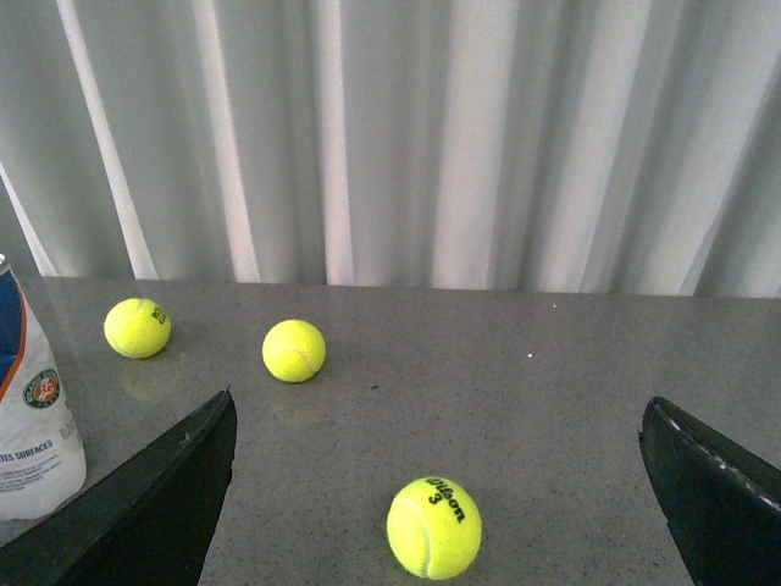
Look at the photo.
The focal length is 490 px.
**What is the fingertip distance to the fuzzy yellow-green tennis ball at x=435, y=525? No need to be exact. Tell me briefly.**
I estimate 0.26 m.

